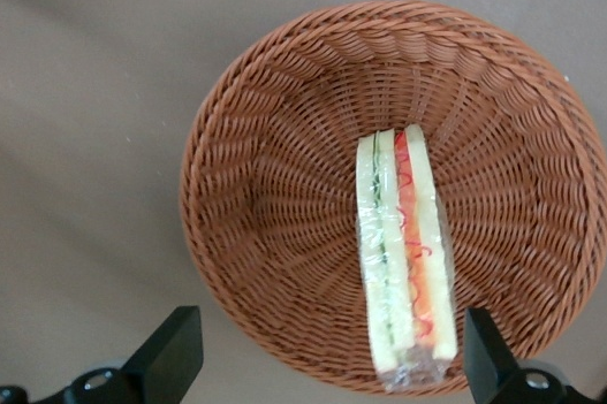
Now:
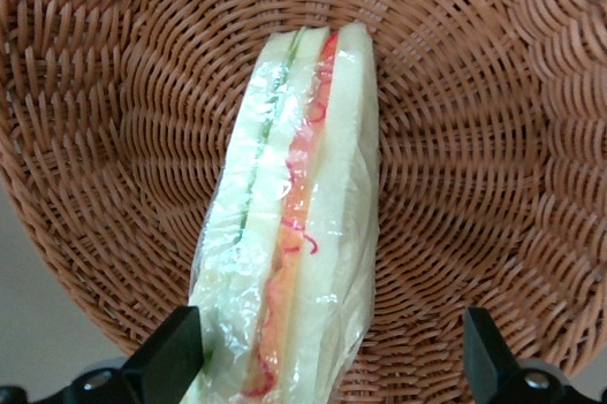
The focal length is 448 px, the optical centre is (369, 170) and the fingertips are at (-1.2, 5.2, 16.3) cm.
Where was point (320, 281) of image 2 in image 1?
[439, 268]
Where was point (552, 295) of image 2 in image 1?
[557, 264]
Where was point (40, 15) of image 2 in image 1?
[216, 154]
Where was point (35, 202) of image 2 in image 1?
[216, 270]
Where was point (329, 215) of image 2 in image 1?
[433, 232]
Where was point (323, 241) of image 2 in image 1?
[433, 247]
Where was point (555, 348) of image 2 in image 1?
[566, 295]
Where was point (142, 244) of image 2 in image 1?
[277, 287]
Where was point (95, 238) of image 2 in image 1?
[250, 288]
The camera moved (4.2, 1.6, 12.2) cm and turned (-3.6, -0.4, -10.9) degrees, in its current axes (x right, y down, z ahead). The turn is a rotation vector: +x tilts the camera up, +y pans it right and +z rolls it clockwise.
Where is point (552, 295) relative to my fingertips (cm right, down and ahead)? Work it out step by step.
Match in image 1: (557, 264)
Lens distortion: small
Without the rotation = (557, 264) rotated by (3.6, 0.4, 10.9) degrees = (540, 269)
Parallax in y = 269 − 295 = -26 px
Pixels from centre = 269 − 170 = 99 px
Depth = (focal length × move down − pixels from centre × move ahead) / parallax = (448 × 1.6 − 99 × 12.2) / (-26) = (716.8 − 1207.8) / (-26) = -491 / (-26) = 18.9 cm
Right of the camera = (x − centre x) × depth / focal length = (552 − 369) × 18.9 / 448 = 7.7 cm
Down from the camera = (y − centre y) × depth / focal length = (295 − 170) × 18.9 / 448 = 5.3 cm
Offset = (right, down, depth) − fingertips = (7.7, 5.3, 18.9) − (-1.2, 5.2, 16.3) = (8.9, 0.1, 2.6) cm
Between the fingers? no
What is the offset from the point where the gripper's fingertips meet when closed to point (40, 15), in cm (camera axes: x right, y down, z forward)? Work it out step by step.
Match in image 1: (216, 154)
Lens distortion: small
Without the rotation = (216, 154) rotated by (3.6, 0.4, 10.9) degrees = (227, 97)
Parallax in x = 227 − 40 = 187 px
Pixels from centre = 227 − 369 = -142 px
Depth = (focal length × move right − pixels from centre × move ahead) / parallax = (448 × 4.2 − (-142) × 12.2) / 187 = (1881.6 − (-1732.4)) / 187 = 3614 / 187 = 19.3 cm
Right of the camera = (x − centre x) × depth / focal length = (40 − 369) × 19.3 / 448 = -14.2 cm
Down from the camera = (y − centre y) × depth / focal length = (15 − 170) × 19.3 / 448 = -6.7 cm
Offset = (right, down, depth) − fingertips = (-14.2, -6.7, 19.3) − (-1.2, 5.2, 16.3) = (-13.0, -11.9, 3.0) cm
Between the fingers? no
